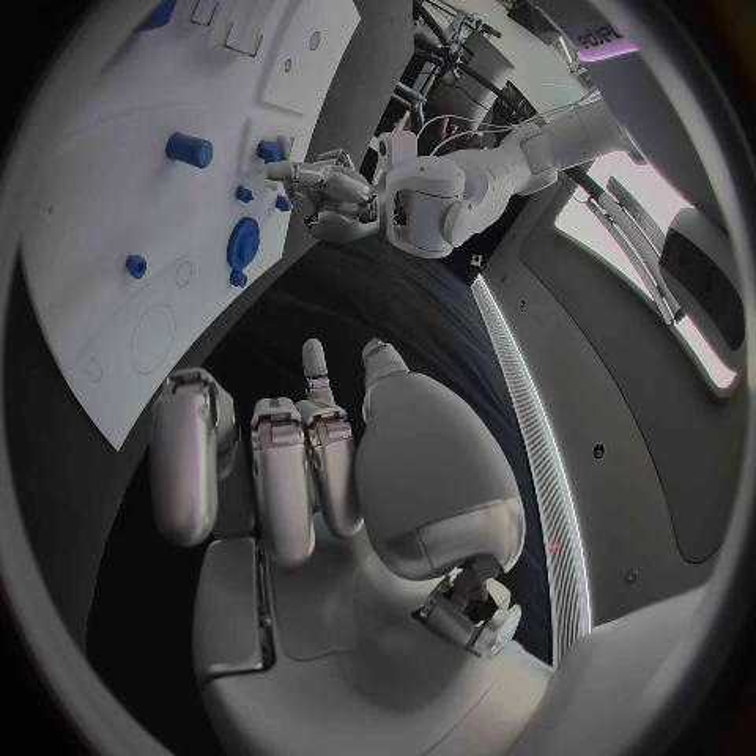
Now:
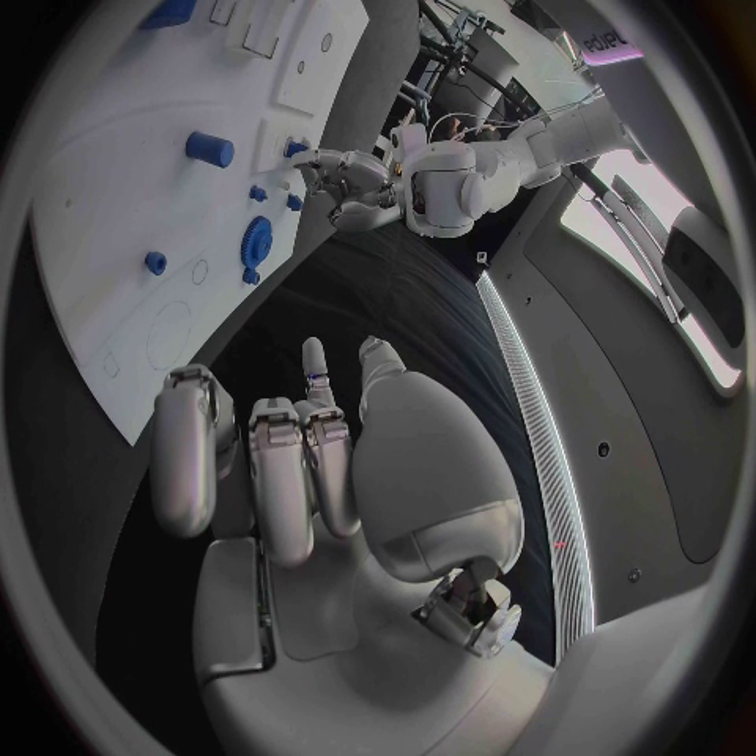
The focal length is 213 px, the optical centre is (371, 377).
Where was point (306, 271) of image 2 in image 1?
[299, 274]
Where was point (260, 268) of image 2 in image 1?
[247, 270]
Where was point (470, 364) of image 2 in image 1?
[464, 367]
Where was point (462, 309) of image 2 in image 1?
[457, 312]
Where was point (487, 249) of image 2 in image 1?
[481, 252]
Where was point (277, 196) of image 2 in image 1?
[265, 196]
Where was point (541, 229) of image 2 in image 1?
[535, 232]
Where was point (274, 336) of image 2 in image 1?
[266, 339]
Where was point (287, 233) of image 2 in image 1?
[276, 235]
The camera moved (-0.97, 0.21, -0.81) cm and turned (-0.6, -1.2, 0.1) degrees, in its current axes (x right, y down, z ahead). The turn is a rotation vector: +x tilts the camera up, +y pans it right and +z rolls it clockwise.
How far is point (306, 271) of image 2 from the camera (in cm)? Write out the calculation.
Same point in image 1: (299, 274)
Lens distortion: too large to triangulate
Estimated depth ≈ 102.2 cm
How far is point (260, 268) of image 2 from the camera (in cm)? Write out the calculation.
Same point in image 1: (247, 270)
Lens distortion: too large to triangulate
Estimated depth ≈ 28.9 cm
